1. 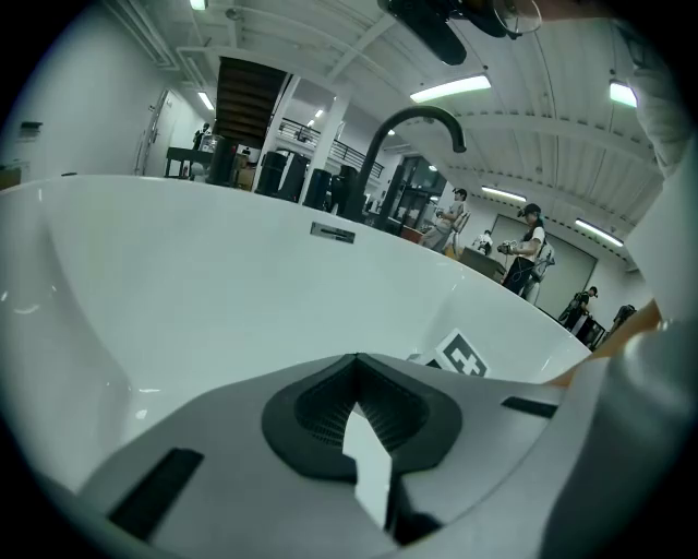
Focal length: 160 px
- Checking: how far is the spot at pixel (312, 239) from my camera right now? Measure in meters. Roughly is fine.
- 0.35 metres.
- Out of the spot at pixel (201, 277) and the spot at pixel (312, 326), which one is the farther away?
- The spot at pixel (312, 326).
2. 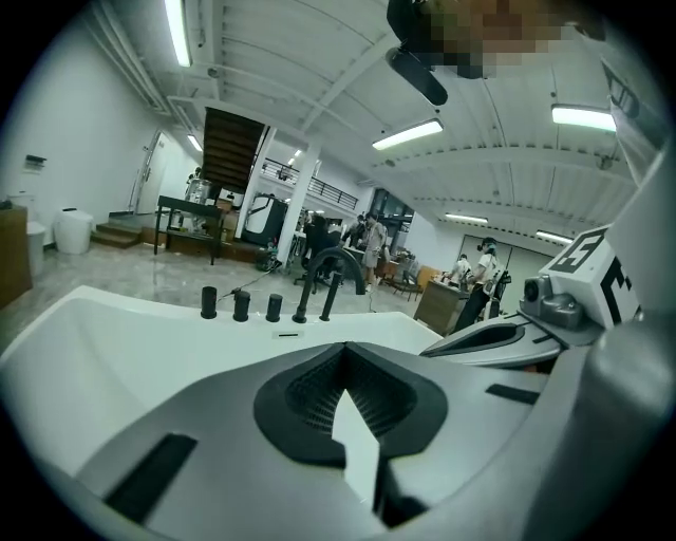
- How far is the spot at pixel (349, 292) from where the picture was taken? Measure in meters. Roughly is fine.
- 2.94 metres.
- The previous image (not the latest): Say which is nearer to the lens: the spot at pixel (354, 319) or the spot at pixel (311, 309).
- The spot at pixel (311, 309).
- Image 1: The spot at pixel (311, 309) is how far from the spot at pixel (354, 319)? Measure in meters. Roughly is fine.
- 0.15 metres.
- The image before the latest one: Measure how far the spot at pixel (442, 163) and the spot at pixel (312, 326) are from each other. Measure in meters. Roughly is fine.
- 4.92 metres.
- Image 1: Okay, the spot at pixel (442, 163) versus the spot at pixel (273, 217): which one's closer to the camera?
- The spot at pixel (273, 217).
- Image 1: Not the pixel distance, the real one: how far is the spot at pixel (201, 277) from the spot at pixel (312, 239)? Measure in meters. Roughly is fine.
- 0.24 metres.
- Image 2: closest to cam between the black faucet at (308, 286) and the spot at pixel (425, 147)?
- The black faucet at (308, 286).
